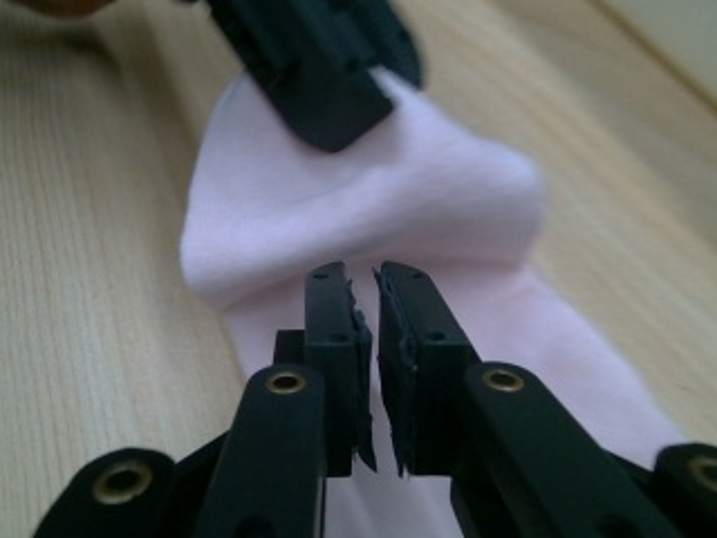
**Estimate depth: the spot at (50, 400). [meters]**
About 0.113 m

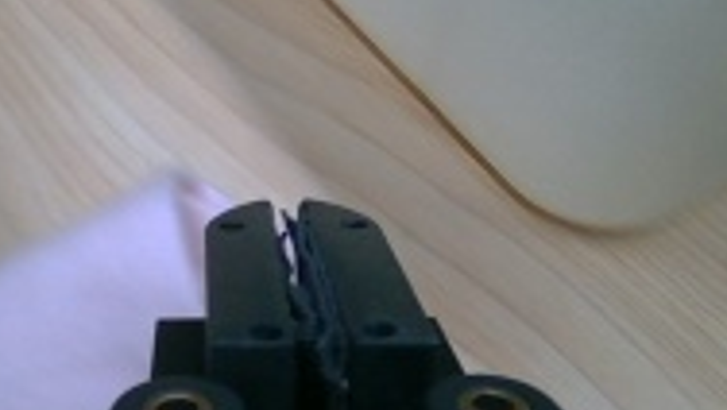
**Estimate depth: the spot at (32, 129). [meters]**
About 0.183 m

